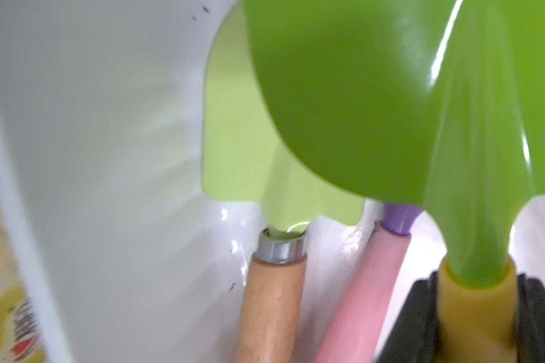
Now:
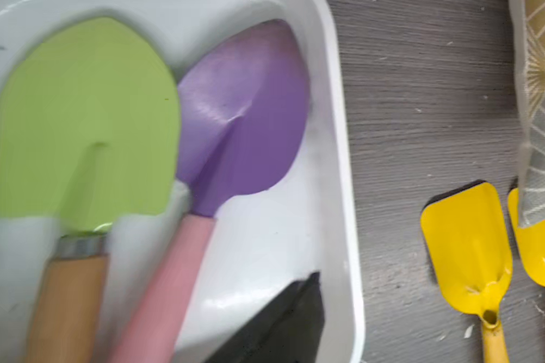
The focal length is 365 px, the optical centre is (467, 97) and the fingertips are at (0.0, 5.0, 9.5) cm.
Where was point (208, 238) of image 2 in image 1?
[400, 261]
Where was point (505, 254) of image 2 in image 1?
out of view
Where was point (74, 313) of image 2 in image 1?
[274, 322]
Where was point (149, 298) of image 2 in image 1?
[340, 323]
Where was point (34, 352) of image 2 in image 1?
[240, 359]
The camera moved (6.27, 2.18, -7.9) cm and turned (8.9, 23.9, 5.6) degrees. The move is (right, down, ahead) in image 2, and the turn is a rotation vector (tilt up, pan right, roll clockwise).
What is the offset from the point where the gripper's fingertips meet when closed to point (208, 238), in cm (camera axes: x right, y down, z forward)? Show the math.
Same point in image 1: (400, 261)
Lens distortion: small
With the camera's turn undone = (400, 261) rotated by (-8.9, -23.9, -5.6) degrees = (227, 393)
Shift in y = 393 − 238 = 155 px
Pixels from centre = 393 − 97 = 296 px
Depth = (focal length × move down − pixels from centre × move ahead) ÷ shift = (365 × 2.18 − 296 × (-7.9)) ÷ 155 = (795.7 − (-2338.4)) ÷ 155 = 3134.1 ÷ 155 = 20.2 cm
Right of the camera ≈ -14.4 cm
Down from the camera ≈ 7.4 cm
Offset = (right, down, depth) − fingertips = (-14.4, 7.4, 20.2) − (0.0, 5.0, 9.5) = (-14.4, 2.4, 10.7) cm
If I closed now, would that point be between the fingertips? no
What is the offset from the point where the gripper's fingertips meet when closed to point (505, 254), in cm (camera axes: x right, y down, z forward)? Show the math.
Same point in image 1: out of view, so can't triangulate
Depth ≈ 30.6 cm
Right of the camera ≈ 3.2 cm
Down from the camera ≈ 12.3 cm
Offset = (right, down, depth) − fingertips = (3.2, 12.3, 30.6) − (0.0, 5.0, 9.5) = (3.2, 7.3, 21.1) cm
If I closed now, would that point be between the fingertips? no
